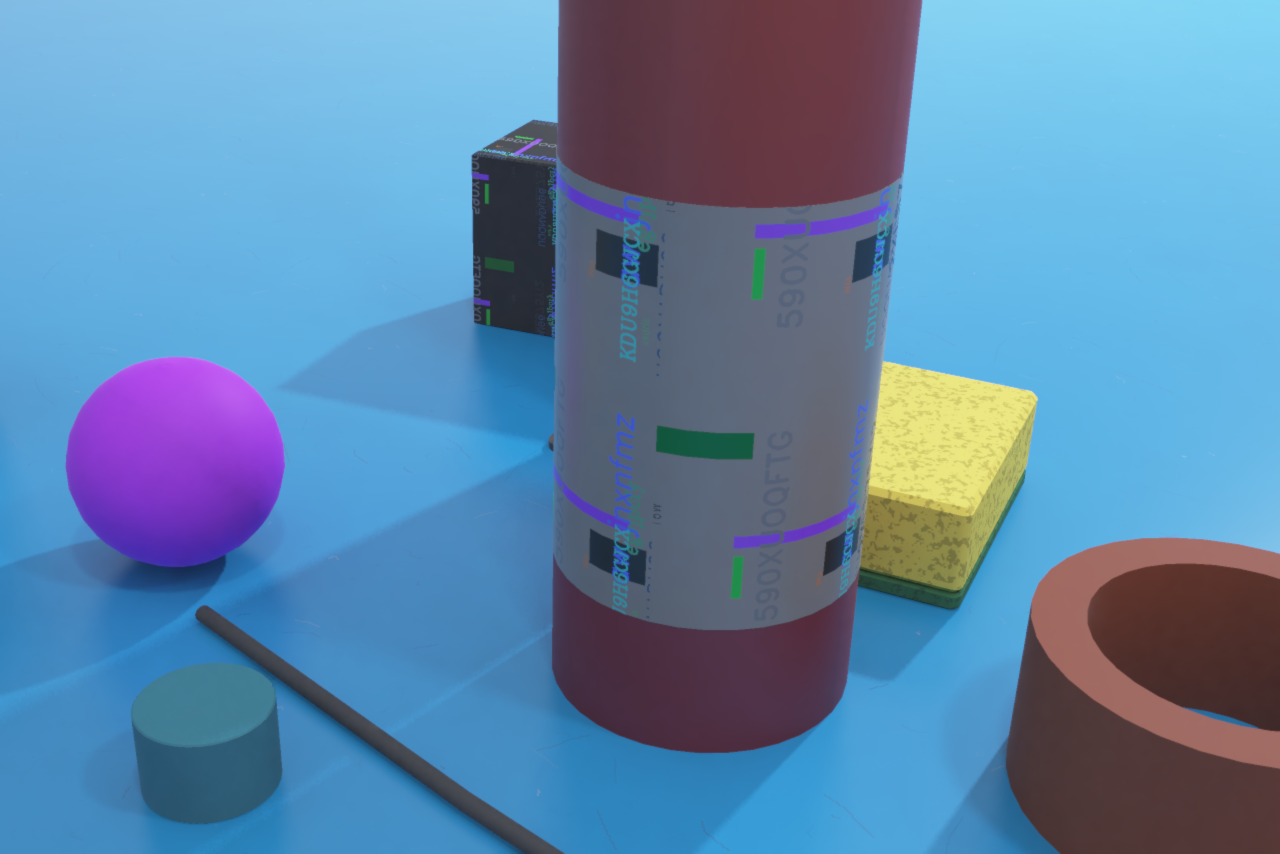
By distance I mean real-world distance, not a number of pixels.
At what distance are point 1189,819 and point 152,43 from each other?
1.017m

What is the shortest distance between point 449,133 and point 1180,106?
0.518m

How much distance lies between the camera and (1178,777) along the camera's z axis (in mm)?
359

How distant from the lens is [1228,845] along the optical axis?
36.0cm

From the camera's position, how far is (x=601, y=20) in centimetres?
35.1

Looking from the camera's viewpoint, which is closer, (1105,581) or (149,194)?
(1105,581)

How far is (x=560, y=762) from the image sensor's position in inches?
16.43

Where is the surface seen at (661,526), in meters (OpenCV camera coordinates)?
(0.005, 0.025, 0.395)

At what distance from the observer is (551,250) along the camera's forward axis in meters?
0.663

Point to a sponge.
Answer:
(940, 480)

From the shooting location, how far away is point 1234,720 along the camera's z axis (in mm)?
445

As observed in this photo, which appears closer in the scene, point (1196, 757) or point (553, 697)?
point (1196, 757)

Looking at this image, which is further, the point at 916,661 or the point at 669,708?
the point at 916,661

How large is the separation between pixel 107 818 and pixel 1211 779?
0.268 m

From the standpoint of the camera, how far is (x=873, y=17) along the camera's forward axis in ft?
1.135

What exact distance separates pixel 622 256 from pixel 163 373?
17.8 cm

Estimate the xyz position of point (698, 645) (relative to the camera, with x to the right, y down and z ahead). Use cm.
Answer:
(1.5, 5.7, 40.8)

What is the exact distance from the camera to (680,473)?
0.386 metres
